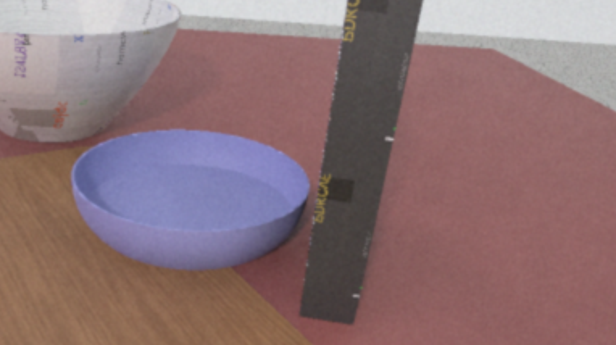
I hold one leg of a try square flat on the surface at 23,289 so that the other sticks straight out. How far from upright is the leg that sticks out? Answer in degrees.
0°

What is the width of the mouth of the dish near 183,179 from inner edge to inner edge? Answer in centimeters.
12 cm

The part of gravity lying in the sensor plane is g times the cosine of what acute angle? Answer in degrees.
24°

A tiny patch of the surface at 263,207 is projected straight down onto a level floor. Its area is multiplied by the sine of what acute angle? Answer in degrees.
90°

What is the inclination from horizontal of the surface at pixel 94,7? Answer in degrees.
67°

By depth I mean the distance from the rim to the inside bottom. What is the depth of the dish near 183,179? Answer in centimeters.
2 cm

